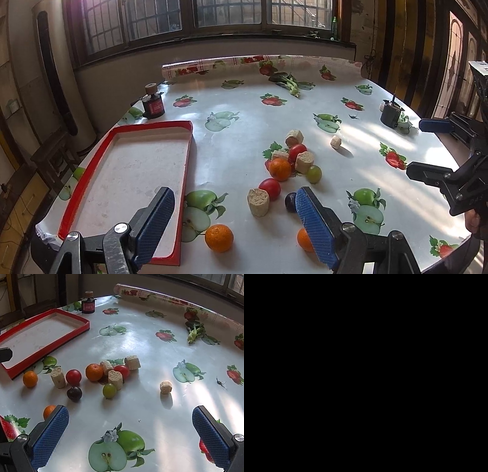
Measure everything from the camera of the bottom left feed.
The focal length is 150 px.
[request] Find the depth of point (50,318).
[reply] Approx. 51.2 cm.
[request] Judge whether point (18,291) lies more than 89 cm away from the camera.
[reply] Yes.
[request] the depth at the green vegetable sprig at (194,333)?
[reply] Approx. 46.5 cm.
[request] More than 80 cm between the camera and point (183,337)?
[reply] No.
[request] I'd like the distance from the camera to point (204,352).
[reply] Approx. 43.1 cm.
